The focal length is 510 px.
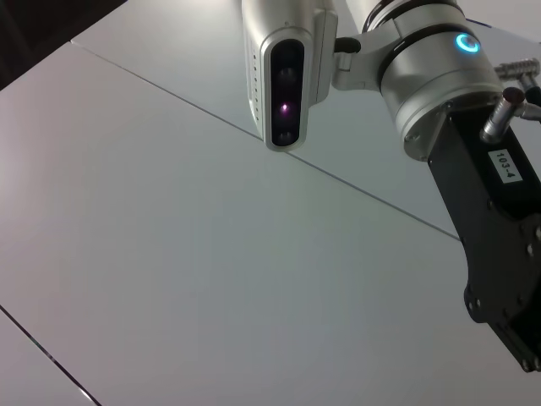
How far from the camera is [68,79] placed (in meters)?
0.912

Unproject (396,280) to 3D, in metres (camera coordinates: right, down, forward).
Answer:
(0.147, 0.084, 0.576)

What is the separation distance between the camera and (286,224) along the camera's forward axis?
64.6 centimetres

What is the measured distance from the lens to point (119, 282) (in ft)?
2.056

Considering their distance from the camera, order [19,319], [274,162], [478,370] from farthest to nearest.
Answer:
[274,162], [19,319], [478,370]

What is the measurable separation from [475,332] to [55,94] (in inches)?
29.39

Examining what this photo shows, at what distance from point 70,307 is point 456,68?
1.644 ft

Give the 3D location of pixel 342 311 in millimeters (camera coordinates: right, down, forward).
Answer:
(85, 116, 561)

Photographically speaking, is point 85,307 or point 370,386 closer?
point 370,386

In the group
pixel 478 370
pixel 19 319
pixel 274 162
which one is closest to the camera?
pixel 478 370

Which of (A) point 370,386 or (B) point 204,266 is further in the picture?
(B) point 204,266

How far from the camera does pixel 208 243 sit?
645mm

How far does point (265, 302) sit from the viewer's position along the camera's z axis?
1.908 feet

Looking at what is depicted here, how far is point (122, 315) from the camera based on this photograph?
0.596 meters

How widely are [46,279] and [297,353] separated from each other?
32.7cm

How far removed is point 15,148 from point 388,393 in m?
0.652

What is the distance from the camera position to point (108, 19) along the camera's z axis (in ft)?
3.353

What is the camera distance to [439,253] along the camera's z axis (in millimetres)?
589

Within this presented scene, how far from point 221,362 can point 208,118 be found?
391 mm

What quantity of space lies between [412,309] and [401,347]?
45 millimetres

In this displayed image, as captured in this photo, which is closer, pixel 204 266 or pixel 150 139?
pixel 204 266

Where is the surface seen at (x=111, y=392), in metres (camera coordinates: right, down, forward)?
(-0.160, 0.195, 0.541)

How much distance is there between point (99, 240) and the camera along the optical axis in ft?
2.202
